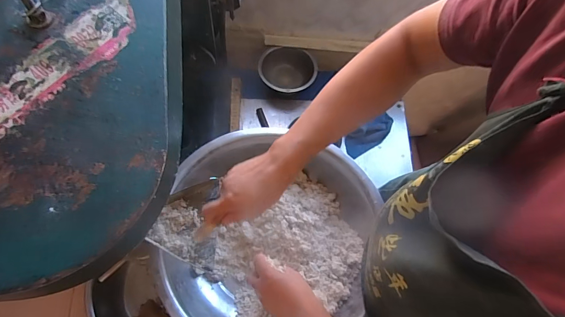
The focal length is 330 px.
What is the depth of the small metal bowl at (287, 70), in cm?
110.5
